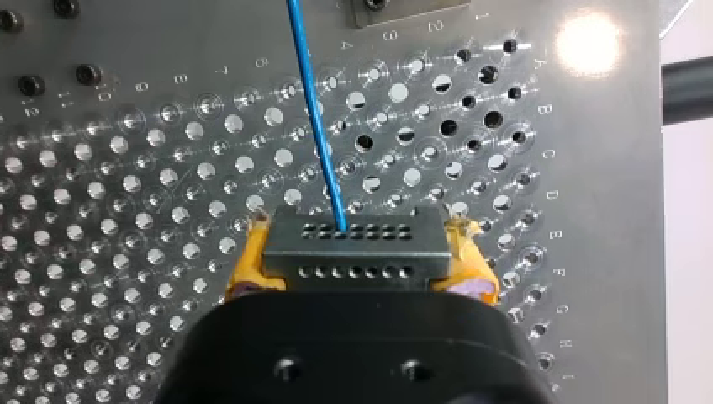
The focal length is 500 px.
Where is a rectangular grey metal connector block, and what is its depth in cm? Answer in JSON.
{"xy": [389, 256], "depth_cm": 11.1}
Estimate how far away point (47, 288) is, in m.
0.285
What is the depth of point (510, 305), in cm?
28.1
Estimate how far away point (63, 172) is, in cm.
26.4
